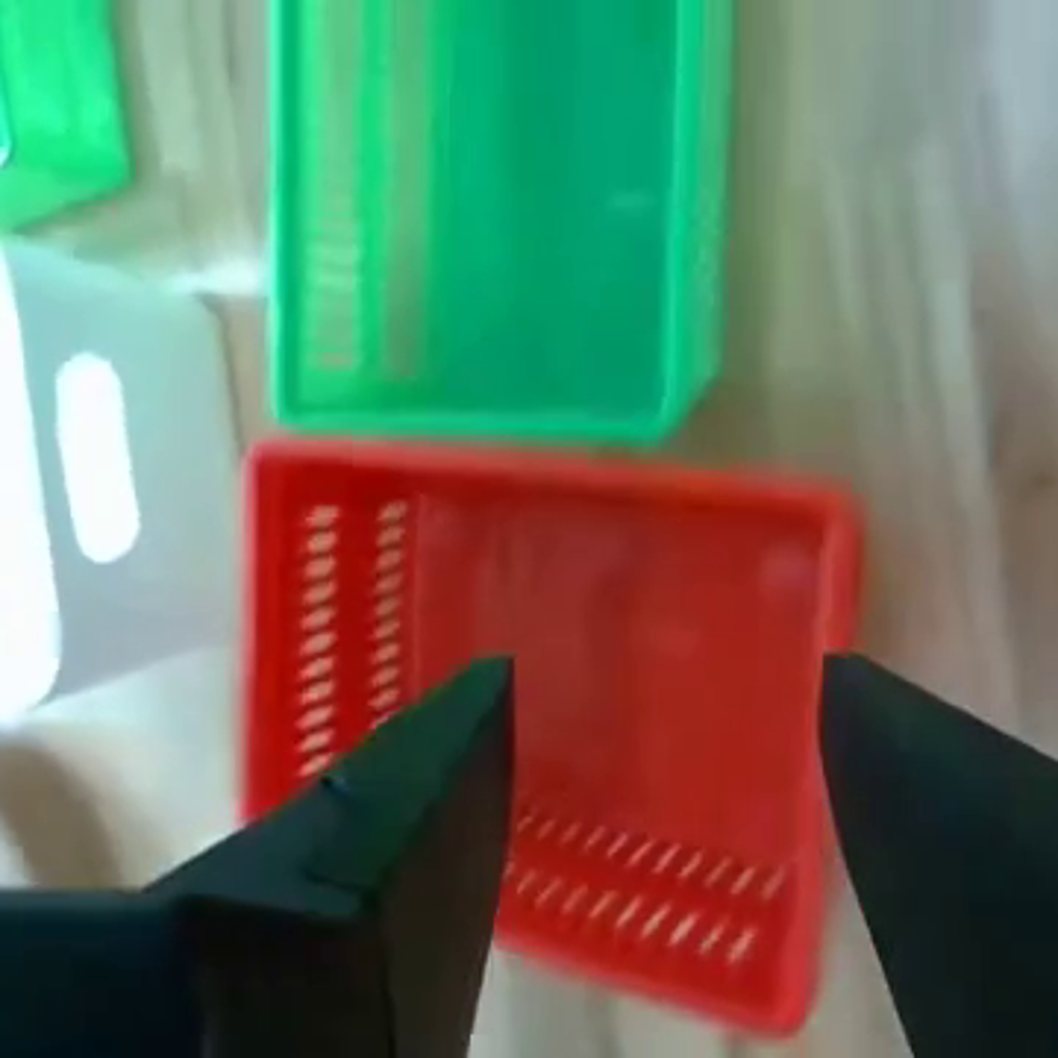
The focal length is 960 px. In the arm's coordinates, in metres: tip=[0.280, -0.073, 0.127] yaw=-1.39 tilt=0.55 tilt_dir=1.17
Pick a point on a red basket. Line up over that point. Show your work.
Red basket: pixel (656, 577)
Spot straight below the gripper: (905, 579)
Offset right in the picture ≈ -0.068 m
Offset up in the picture ≈ -0.002 m
Picture right, in the arm's axes = (cos(yaw), sin(yaw)) = (cos(-1.39), sin(-1.39)) = (0.180, -0.984)
Picture up, in the arm's axes = (-sin(yaw), cos(yaw)) = (0.984, 0.180)
Move = offset right × picture right + offset up × picture up = -0.068 × (0.180, -0.984) + (-0.002) × (0.984, 0.180) = (-0.014, 0.067) m
Target = tip + move = (0.280, -0.073) + (-0.014, 0.067) = (0.266, -0.006) m
Length of the move = √((-0.014)² + 0.067²) = 0.068 m
Lined up before the move (within 0.02 m)? 0.068 ≥ 0.02, so no
